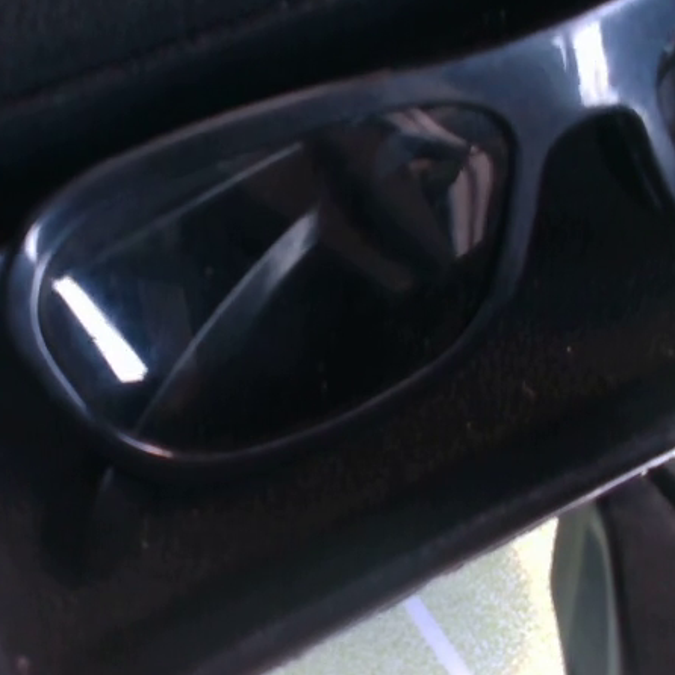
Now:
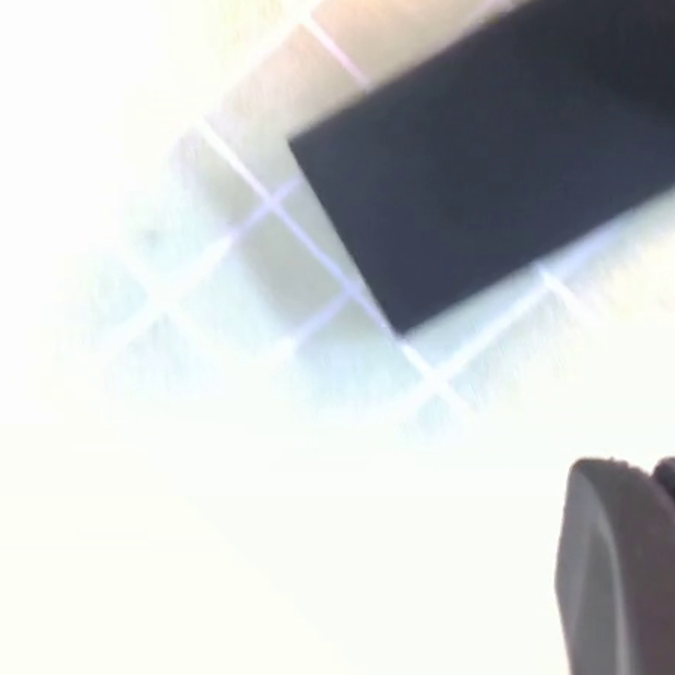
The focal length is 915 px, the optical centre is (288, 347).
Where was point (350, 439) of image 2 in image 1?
out of view
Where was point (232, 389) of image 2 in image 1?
out of view
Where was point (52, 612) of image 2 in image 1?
out of view
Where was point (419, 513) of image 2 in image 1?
out of view
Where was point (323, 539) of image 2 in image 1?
out of view
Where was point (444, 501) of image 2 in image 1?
out of view
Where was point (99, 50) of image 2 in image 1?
out of view
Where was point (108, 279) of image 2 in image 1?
out of view
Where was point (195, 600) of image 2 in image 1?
out of view
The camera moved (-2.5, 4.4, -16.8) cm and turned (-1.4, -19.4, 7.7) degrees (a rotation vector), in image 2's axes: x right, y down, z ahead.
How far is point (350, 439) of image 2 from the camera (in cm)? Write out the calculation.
Match in image 1: out of view, so can't triangulate
Depth by eye: about 29.5 cm
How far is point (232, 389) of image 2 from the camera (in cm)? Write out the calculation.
Match in image 1: out of view, so can't triangulate
Depth by eye: about 30.1 cm
